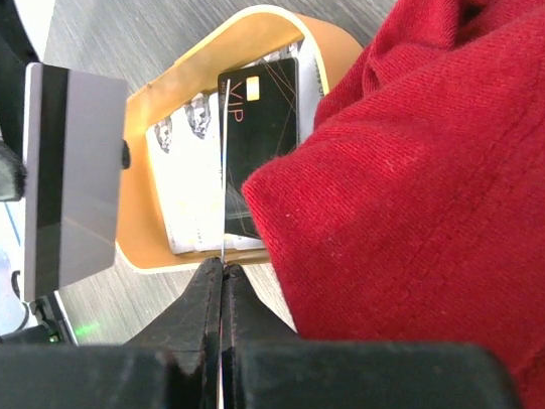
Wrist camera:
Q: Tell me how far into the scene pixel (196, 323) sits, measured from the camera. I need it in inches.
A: 3.5
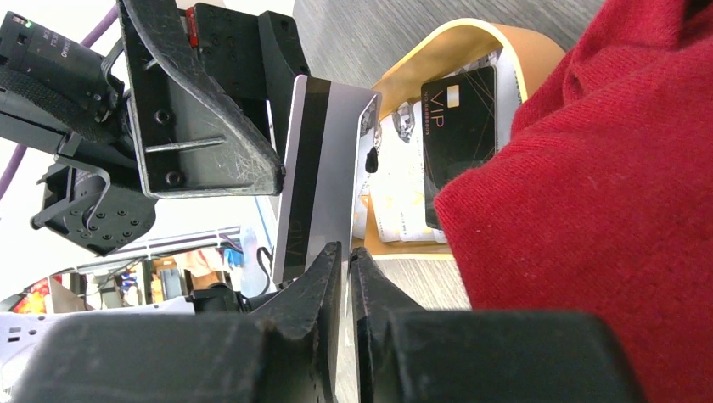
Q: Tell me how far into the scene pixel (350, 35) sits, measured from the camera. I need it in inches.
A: 12.3
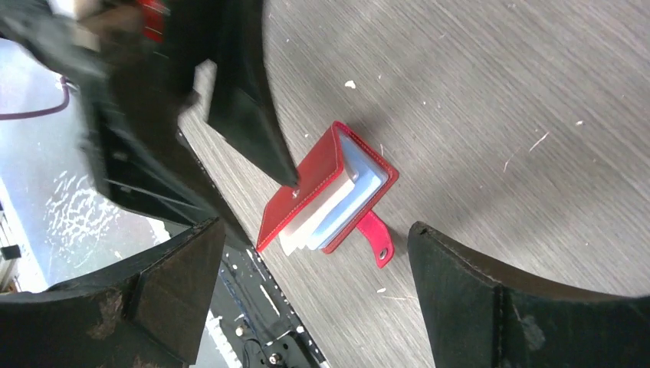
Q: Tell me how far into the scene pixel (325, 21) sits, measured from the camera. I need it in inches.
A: 11.8
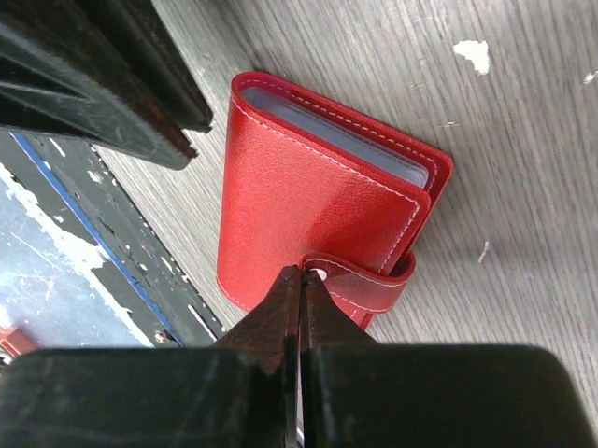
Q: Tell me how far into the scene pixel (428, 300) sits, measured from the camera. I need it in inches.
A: 6.3
